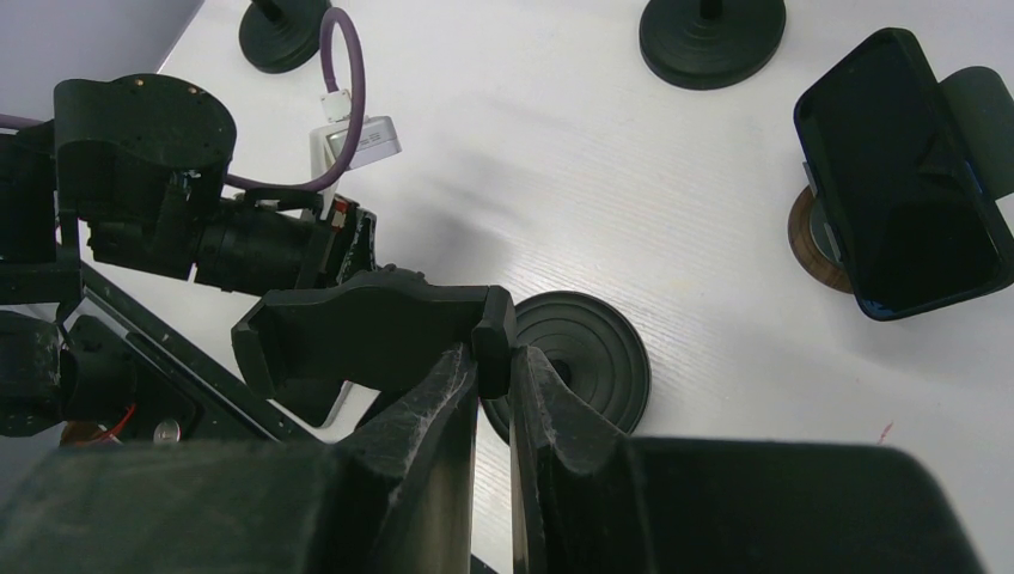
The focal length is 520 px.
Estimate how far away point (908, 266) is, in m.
0.26
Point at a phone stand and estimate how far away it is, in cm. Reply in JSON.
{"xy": [977, 95], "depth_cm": 24.3}
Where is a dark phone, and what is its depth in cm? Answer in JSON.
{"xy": [920, 230], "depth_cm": 25.8}
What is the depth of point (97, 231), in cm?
27.1
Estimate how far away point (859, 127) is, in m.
0.29
